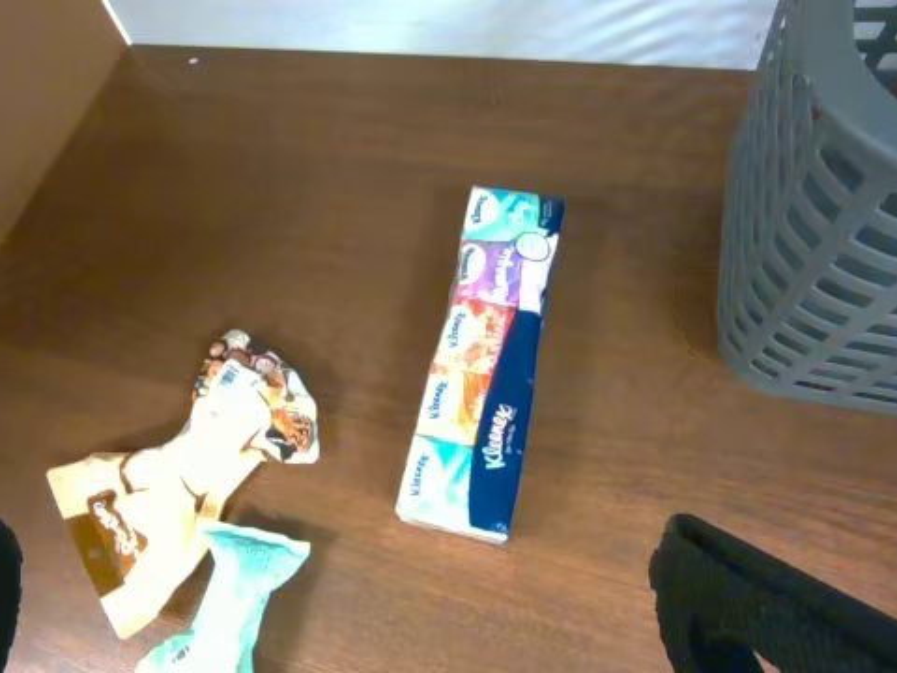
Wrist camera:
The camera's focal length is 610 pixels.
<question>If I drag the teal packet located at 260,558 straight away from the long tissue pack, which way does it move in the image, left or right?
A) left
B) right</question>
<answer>A)</answer>
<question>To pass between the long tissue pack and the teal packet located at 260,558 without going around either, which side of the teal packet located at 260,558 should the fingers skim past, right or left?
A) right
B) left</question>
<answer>A)</answer>
